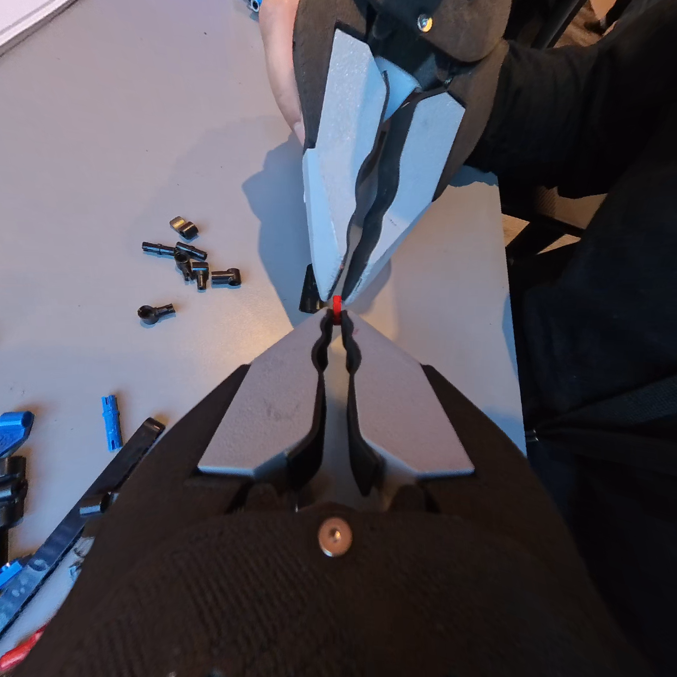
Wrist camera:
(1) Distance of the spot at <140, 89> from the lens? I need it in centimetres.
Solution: 19.0 cm
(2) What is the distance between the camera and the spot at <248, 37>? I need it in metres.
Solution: 0.241 m
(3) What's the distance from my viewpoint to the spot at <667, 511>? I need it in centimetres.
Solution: 13.1 cm
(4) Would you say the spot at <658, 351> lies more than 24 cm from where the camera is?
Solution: no
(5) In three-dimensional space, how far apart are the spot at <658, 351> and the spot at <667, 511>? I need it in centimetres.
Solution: 7.6 cm
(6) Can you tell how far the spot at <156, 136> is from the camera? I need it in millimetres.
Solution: 184 mm
